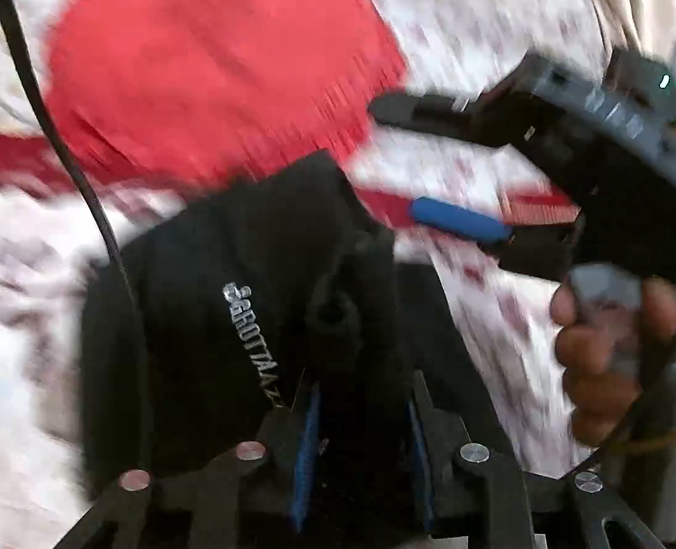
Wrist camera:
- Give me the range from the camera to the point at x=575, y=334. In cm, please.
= 13.3
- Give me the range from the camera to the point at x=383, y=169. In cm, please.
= 52.5
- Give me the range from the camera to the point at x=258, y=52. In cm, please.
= 31.1
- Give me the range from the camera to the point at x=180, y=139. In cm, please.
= 30.4
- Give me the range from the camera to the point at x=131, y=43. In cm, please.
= 26.2
